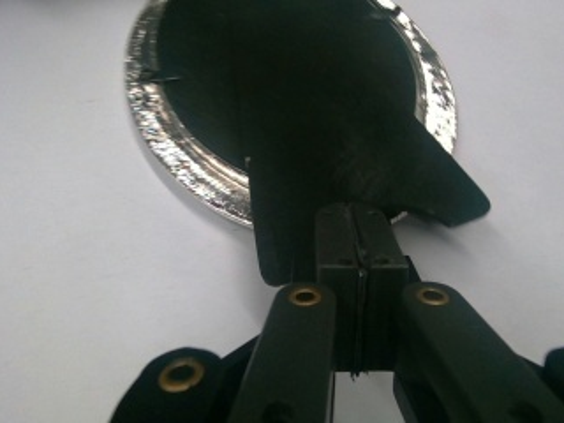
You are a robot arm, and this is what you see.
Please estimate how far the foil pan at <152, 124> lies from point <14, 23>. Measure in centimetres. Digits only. 11.8
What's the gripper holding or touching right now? Looks like a flat, dark piece
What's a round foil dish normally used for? Baking or holding food
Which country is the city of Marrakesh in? Marrakesh is in Morocco.
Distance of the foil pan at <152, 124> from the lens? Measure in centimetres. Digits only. 13.4
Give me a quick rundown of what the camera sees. A black gripper with brass-coloured pivot rings reaches in from the bottom of the view. In front of it is a flat, dark piece with angled corners, overlapping a round item with a shiny, crinkled silver rim. Everything sits over a plain, pale surface.
